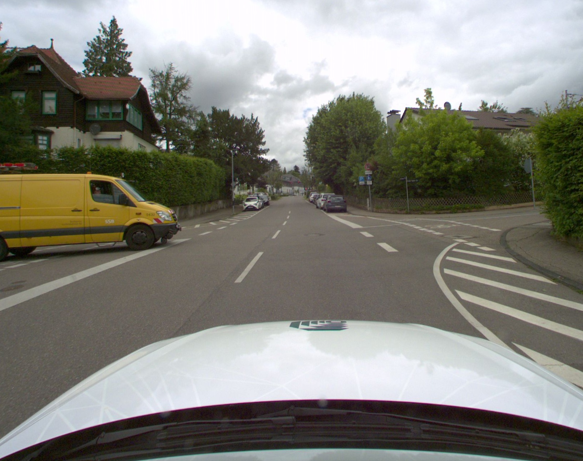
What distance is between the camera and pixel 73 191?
10.2 meters

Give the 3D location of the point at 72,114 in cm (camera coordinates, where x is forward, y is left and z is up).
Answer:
(2622, 1627, 860)

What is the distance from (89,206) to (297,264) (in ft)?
22.1

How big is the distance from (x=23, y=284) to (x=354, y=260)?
645cm

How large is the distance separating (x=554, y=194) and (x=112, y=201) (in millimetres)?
12323

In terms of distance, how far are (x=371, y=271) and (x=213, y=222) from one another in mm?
19109

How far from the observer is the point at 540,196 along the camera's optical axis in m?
7.90

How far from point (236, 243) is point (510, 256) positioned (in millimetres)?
7528

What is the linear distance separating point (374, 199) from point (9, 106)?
2357 cm

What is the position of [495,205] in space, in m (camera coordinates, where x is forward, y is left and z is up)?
(22.55, -13.83, 1.66)

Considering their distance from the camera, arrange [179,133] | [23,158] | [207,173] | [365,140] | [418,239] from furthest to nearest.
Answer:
[179,133], [365,140], [207,173], [23,158], [418,239]

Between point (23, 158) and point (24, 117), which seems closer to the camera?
point (23, 158)

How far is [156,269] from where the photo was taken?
7.50 metres

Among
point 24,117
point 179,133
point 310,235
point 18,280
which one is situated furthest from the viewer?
point 179,133

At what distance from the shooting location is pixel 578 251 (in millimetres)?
6996

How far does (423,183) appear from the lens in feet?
77.3

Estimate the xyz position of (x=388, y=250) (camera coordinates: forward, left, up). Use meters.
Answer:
(8.69, -2.47, -0.48)

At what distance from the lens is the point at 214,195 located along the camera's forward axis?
3417 centimetres

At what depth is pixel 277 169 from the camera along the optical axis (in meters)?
70.7

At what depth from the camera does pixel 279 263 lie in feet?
24.5

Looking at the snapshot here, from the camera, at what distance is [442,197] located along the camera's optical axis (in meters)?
23.3

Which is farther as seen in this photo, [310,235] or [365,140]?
[365,140]
